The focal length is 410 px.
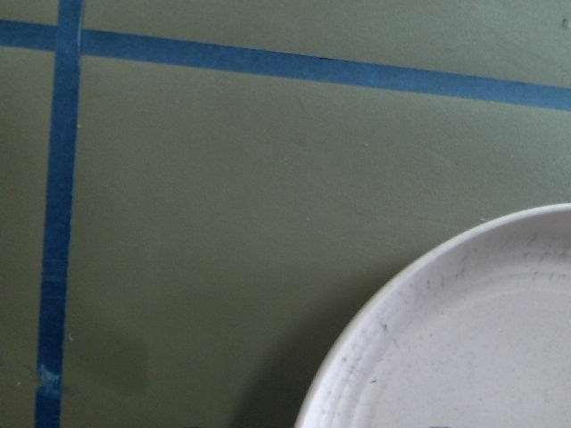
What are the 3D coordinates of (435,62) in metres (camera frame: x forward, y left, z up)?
(0.176, -0.064, 0.065)

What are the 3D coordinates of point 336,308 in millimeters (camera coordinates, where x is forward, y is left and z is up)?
(177, -22, -39)

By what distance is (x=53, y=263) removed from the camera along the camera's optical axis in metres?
0.163

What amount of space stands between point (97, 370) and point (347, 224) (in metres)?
0.119

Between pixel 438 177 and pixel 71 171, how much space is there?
0.151 metres

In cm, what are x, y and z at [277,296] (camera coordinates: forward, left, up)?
(17.4, 0.4, -3.4)

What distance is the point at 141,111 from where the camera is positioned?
0.541 feet

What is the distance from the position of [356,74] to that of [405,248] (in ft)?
0.251

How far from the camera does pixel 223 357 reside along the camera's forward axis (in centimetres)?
17.3

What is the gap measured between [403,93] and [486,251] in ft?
0.240

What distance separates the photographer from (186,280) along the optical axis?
0.170 metres

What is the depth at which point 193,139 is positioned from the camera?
0.168 metres

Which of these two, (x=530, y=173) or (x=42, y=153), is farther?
(x=530, y=173)

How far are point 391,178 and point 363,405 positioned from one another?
0.309ft

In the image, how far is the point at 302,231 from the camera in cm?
17.4

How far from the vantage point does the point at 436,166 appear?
17.8 cm

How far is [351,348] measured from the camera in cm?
15.8

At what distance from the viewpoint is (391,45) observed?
17.4 cm

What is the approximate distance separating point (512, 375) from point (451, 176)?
0.294 feet
